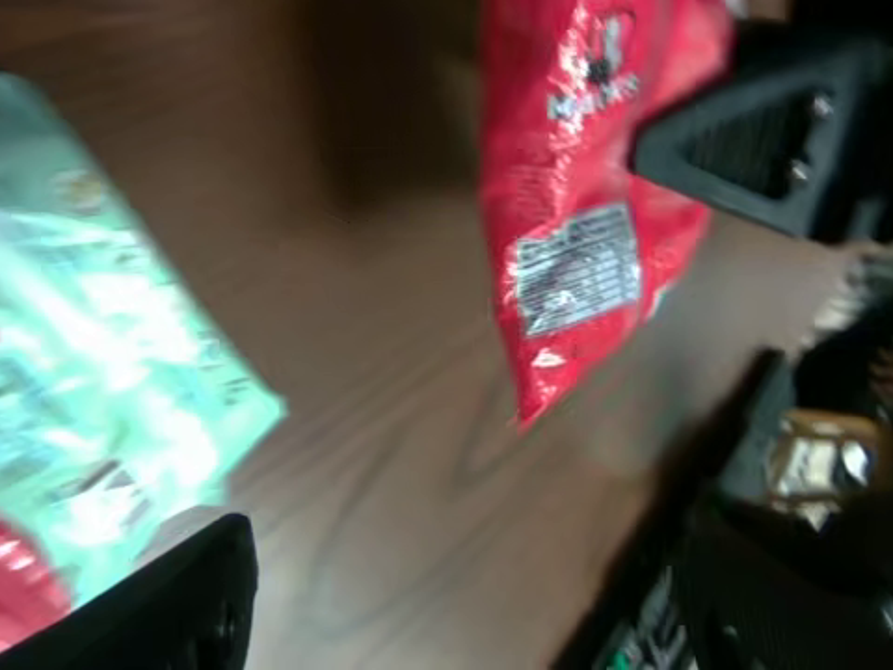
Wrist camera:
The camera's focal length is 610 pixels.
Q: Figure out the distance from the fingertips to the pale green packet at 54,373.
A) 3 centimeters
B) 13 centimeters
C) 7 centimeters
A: B)
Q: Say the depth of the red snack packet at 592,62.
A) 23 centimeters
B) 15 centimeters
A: B)
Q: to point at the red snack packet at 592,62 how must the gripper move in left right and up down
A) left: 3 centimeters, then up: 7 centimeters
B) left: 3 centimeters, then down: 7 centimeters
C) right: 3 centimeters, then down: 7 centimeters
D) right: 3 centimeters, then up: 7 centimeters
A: D)
